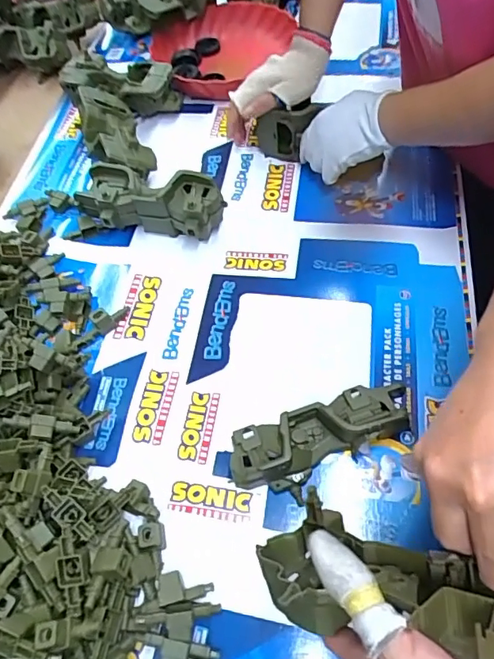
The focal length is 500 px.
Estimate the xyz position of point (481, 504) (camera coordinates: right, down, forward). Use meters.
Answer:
(0.107, 0.080, 0.231)

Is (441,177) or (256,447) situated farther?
(441,177)

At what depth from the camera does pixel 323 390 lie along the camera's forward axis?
0.536m

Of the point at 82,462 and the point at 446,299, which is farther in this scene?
the point at 446,299

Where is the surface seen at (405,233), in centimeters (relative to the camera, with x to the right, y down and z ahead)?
(20.0, -12.1, 63.7)

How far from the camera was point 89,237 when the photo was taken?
2.138ft

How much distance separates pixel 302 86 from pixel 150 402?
441 millimetres

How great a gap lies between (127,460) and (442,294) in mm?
394

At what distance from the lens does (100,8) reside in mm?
841

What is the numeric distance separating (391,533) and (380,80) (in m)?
0.688

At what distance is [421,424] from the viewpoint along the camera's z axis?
50.2 centimetres

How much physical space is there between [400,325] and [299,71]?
34.8 cm

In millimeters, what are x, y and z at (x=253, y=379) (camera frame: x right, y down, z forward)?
(7, 53, 545)

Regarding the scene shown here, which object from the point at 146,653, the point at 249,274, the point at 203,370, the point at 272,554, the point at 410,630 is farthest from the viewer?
the point at 249,274

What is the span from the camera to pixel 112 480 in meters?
0.482

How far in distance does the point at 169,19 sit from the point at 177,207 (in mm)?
400

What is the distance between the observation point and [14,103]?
80.4cm

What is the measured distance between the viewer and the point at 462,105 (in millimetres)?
486

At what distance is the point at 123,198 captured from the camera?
1.996 feet

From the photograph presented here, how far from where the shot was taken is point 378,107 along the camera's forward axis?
578 millimetres

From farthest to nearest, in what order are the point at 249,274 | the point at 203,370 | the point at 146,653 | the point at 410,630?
the point at 249,274 → the point at 203,370 → the point at 146,653 → the point at 410,630

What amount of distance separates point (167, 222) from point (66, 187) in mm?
182

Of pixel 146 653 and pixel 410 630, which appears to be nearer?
pixel 410 630
